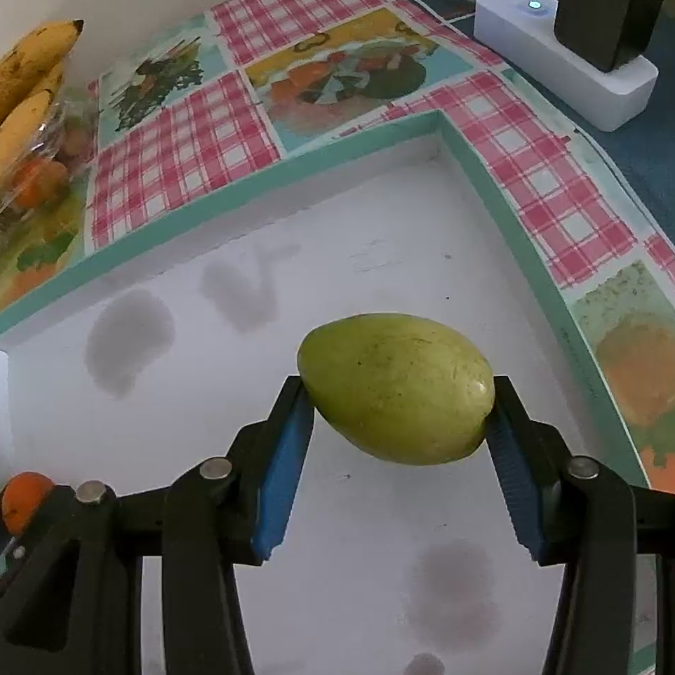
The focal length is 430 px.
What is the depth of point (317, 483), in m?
0.144
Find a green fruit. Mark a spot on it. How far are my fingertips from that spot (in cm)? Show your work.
Where the fingertips would meet: at (397, 395), depth ≈ 12.9 cm
Green fruit: at (401, 384), depth ≈ 8.4 cm
Forward = object depth - fingertip depth = 8.4 - 12.9 = -4.5 cm
Right of the fingertips ≈ 0.1 cm
Down from the fingertips ≈ -1.5 cm
Total distance = sqrt(forward^2 + right^2 + down^2) = sqrt((-4.5)^2 + 0.1^2 + (-1.5)^2) = 4.7 cm
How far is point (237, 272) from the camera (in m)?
0.183
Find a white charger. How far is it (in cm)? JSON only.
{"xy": [514, 20], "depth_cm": 20.7}
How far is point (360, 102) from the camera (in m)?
0.213
